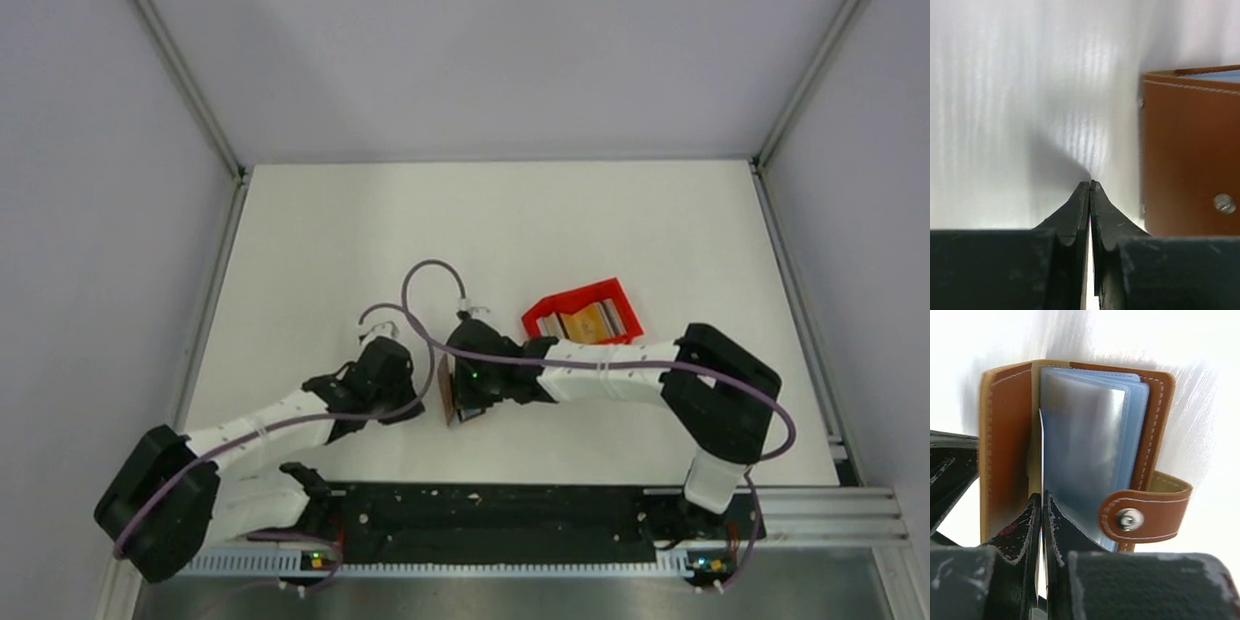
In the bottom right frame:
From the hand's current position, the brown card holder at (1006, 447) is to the left.
